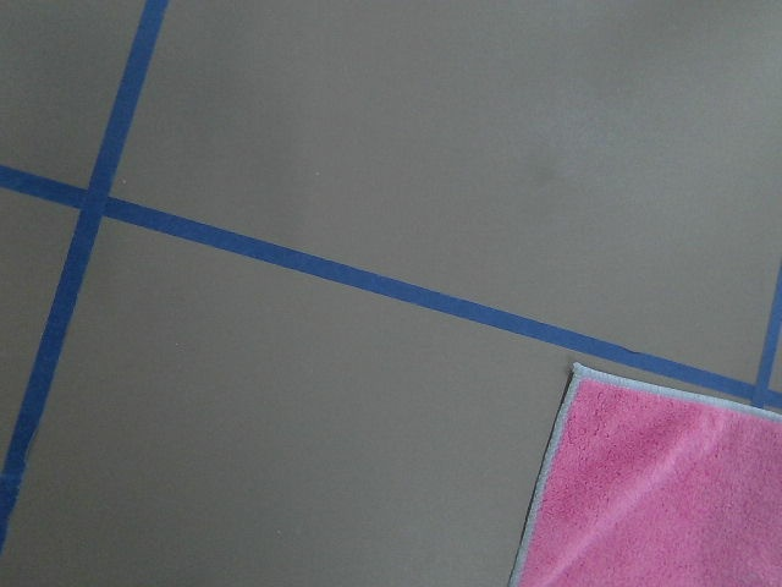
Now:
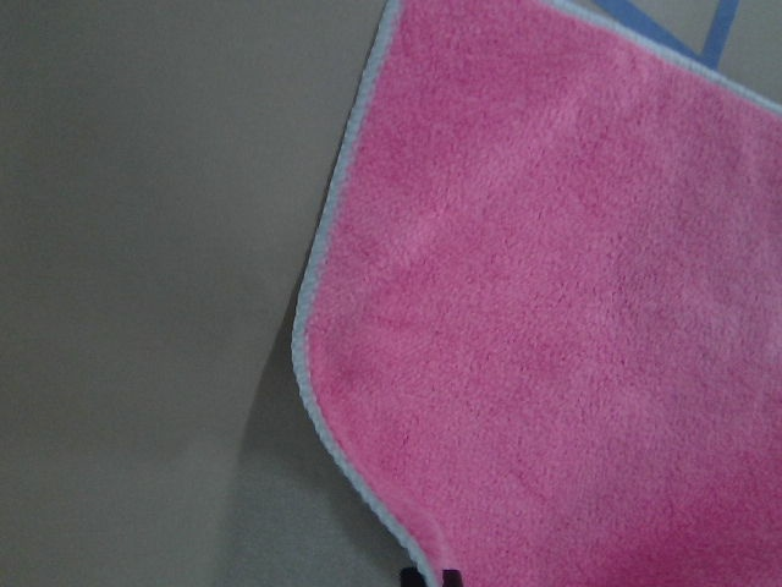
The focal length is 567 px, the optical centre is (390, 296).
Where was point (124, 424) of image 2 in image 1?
out of view
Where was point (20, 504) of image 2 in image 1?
out of view
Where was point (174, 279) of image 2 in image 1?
out of view
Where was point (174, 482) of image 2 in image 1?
out of view
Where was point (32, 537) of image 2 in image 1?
out of view
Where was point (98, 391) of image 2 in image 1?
out of view
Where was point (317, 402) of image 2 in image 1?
out of view
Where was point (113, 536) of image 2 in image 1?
out of view
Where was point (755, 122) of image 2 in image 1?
out of view
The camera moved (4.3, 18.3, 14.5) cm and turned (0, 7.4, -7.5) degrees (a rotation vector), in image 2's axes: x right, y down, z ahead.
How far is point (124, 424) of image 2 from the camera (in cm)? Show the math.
In image 1: out of view, so can't triangulate
Depth ≈ 17.2 cm
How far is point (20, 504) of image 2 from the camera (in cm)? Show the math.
In image 1: out of view, so can't triangulate
Depth ≈ 16.3 cm
